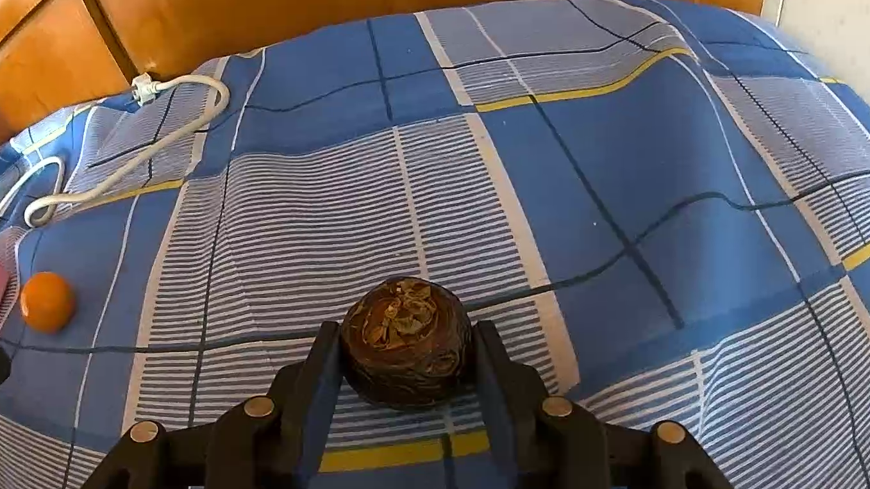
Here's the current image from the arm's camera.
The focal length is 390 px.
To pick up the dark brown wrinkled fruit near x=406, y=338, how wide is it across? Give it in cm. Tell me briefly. Just about 3.6 cm.
